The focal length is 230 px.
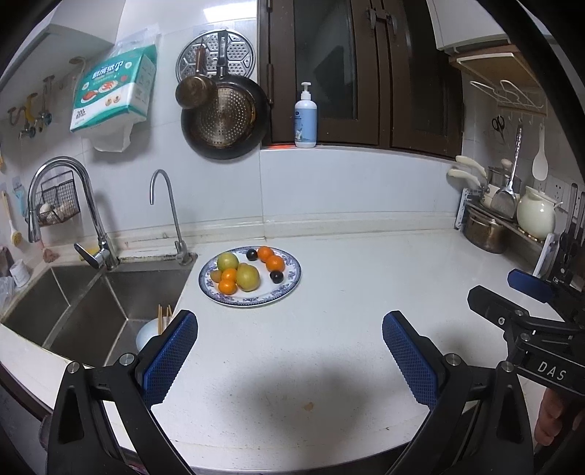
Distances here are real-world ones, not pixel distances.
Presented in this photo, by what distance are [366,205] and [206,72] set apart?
581 millimetres

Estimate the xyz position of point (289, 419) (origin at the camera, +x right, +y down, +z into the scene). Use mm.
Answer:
(0, 205, 211)

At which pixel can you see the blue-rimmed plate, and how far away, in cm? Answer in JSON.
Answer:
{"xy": [288, 283], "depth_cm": 43.4}

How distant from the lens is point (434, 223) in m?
0.673

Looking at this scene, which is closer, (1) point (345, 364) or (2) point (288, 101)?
(1) point (345, 364)

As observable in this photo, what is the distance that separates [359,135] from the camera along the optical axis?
0.597 m

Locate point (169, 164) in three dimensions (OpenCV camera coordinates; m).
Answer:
(-0.326, -0.228, 0.517)

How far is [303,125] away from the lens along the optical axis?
20.48 inches

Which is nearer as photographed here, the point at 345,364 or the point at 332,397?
the point at 332,397

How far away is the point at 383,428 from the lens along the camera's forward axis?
0.612 ft

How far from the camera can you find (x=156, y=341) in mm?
76

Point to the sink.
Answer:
[91,303]

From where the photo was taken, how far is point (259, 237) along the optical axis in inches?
24.99

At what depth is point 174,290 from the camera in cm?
55.3

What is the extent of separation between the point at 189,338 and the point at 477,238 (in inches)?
32.57

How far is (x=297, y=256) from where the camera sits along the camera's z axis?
21.50 inches

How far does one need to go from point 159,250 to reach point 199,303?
306 millimetres

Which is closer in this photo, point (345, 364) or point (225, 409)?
point (225, 409)

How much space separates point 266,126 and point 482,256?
74.0cm
